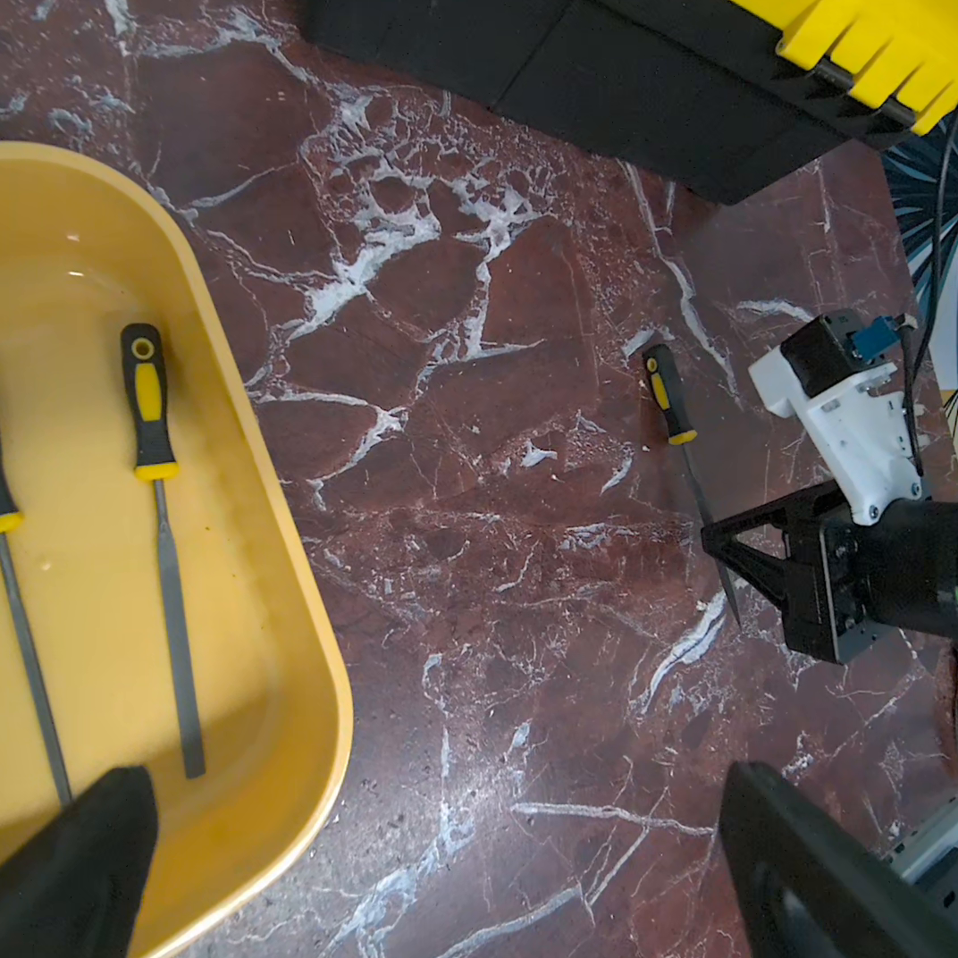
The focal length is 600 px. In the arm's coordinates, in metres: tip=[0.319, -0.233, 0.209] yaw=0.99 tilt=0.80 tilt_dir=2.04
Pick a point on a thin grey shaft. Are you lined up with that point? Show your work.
Thin grey shaft: pixel (5, 561)
Where the gripper would land if lowered straight down: (237, 660)
Error right in the image ~ -0.087 m
Error up in the image ~ 0.038 m
Image right, in the arm's axes = (cos(yaw), sin(yaw)) = (cos(0.99), sin(0.99)) = (0.549, 0.836)
Image up, in the arm's axes = (-sin(yaw), cos(yaw)) = (-0.836, 0.549)
Move = error right * image right + error up * image up = -0.087 * (0.549, 0.836) + 0.038 * (-0.836, 0.549) = (-0.080, -0.052) m
New position = tip + move = (0.319, -0.233) + (-0.080, -0.052) = (0.239, -0.285) m
Distance to move = sqrt((-0.080)**2 + (-0.052)**2) = 0.095 m
Lined up (within 0.02 m)? 0.095 >= 0.02, so no
